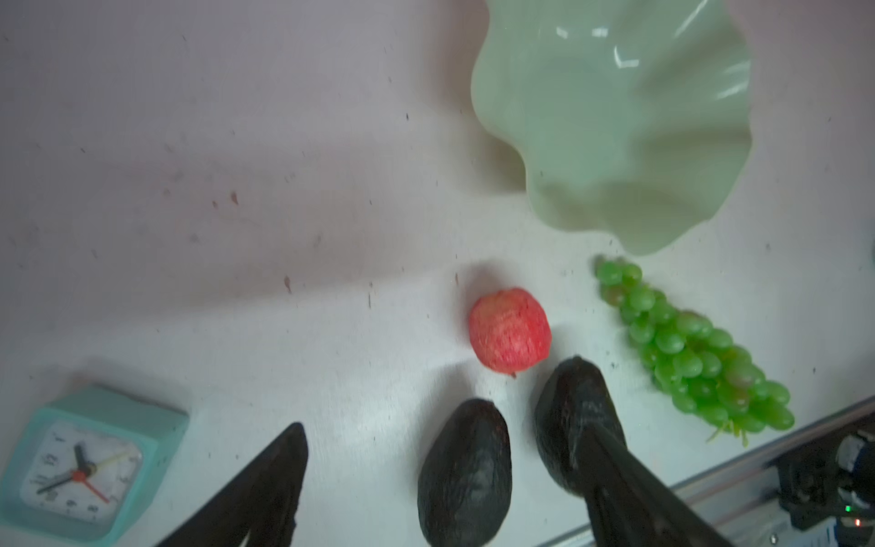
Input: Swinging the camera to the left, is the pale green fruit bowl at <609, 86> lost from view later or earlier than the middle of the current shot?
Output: earlier
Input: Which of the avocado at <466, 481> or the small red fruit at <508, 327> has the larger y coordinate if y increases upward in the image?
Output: the small red fruit
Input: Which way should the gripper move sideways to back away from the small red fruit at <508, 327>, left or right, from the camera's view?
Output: left
